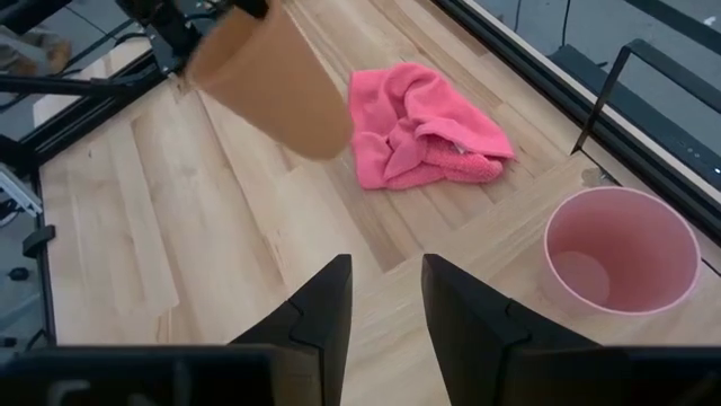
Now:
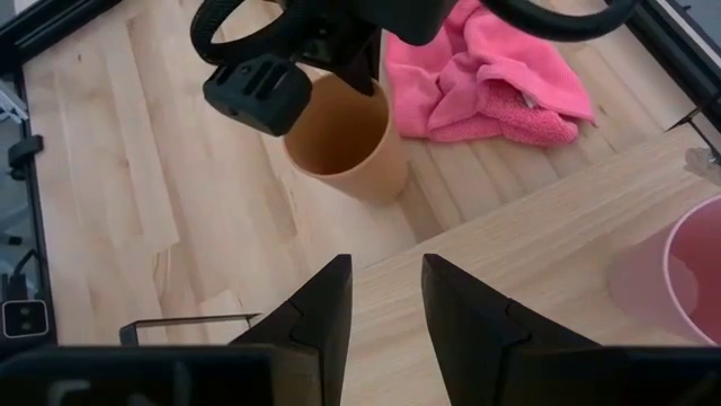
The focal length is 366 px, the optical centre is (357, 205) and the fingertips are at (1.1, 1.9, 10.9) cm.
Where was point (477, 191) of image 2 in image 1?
[430, 224]
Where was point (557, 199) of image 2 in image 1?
[493, 220]
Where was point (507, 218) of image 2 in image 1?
[456, 241]
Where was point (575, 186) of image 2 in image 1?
[506, 209]
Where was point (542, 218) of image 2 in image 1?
[481, 237]
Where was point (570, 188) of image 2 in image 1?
[502, 211]
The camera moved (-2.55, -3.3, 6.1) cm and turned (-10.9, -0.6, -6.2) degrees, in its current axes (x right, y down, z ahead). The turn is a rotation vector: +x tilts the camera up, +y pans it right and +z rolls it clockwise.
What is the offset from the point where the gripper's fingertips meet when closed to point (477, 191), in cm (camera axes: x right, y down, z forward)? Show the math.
Match in image 1: (430, 224)
Lens distortion: small
With the camera's turn undone = (430, 224) rotated by (10.9, 0.6, 6.2) degrees = (436, 162)
Parallax in x = 436 − 477 = -41 px
Pixels from centre = 436 − 357 = 79 px
Depth = (focal length × move right − pixels from centre × move ahead) ÷ parallax = (366 × (-2.55) − 79 × 6.1) ÷ (-41) = (-933.3 − 481.9) ÷ (-41) = -1415.2 ÷ (-41) = 34.5 cm
Right of the camera = (x − centre x) × depth ÷ focal length = (477 − 357) × 34.5 ÷ 366 = 11.3 cm
Down from the camera = (y − centre y) × depth ÷ focal length = (191 − 205) × 34.5 ÷ 366 = -1.3 cm
From the fingertips = (right, down, depth) − fingertips = (11.3, -1.3, 34.5) − (1.1, 1.9, 10.9) = (10.2, -3.2, 23.6) cm
Between the fingers? no
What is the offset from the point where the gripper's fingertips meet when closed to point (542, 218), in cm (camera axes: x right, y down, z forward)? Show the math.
Match in image 1: (481, 237)
Lens distortion: small
With the camera's turn undone = (481, 237) rotated by (10.9, 0.6, 6.2) degrees = (485, 181)
Parallax in x = 485 − 542 = -57 px
Pixels from centre = 485 − 357 = 128 px
Depth = (focal length × move right − pixels from centre × move ahead) ÷ parallax = (366 × (-2.55) − 128 × 6.1) ÷ (-57) = (-933.3 − 780.8) ÷ (-57) = -1714.1 ÷ (-57) = 30.1 cm
Right of the camera = (x − centre x) × depth ÷ focal length = (542 − 357) × 30.1 ÷ 366 = 15.2 cm
Down from the camera = (y − centre y) × depth ÷ focal length = (218 − 205) × 30.1 ÷ 366 = 1.1 cm
From the fingertips = (right, down, depth) − fingertips = (15.2, 1.1, 30.1) − (1.1, 1.9, 10.9) = (14.1, -0.8, 19.2) cm
Between the fingers? no
